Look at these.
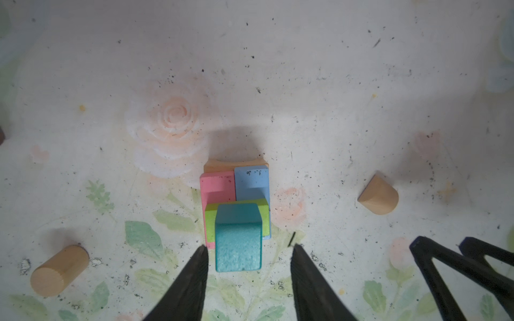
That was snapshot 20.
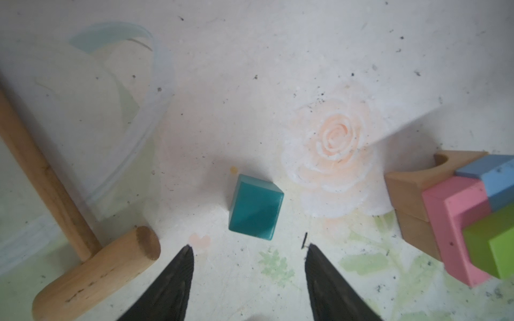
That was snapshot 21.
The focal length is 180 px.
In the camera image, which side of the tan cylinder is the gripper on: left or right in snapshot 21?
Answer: right
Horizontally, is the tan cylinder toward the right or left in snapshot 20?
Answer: left
